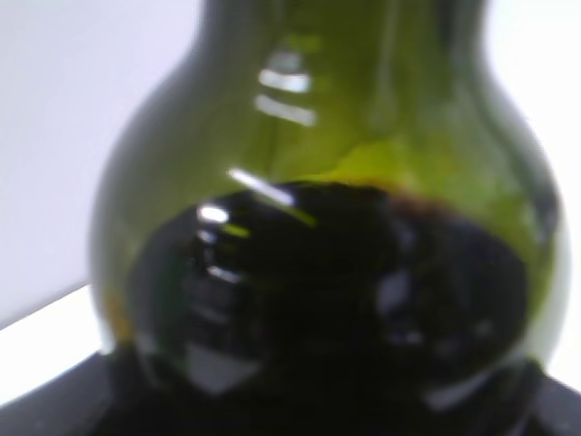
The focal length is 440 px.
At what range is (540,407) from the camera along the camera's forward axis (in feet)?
0.224

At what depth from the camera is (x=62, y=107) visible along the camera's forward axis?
308 mm

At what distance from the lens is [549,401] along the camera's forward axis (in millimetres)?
70

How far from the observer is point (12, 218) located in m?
0.309

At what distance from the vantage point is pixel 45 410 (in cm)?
6.6

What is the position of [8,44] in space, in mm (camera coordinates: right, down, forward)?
(-175, -98, 276)

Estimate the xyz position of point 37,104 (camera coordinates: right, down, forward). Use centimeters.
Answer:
(-16.9, -6.6, 29.8)

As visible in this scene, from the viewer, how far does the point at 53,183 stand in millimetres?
322

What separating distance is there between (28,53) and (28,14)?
0.023m

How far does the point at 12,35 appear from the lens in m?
0.275

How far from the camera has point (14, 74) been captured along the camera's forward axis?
0.927ft

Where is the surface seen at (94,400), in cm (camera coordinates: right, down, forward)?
(-3.1, 3.0, 7.0)

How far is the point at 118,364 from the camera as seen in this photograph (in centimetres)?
8.3
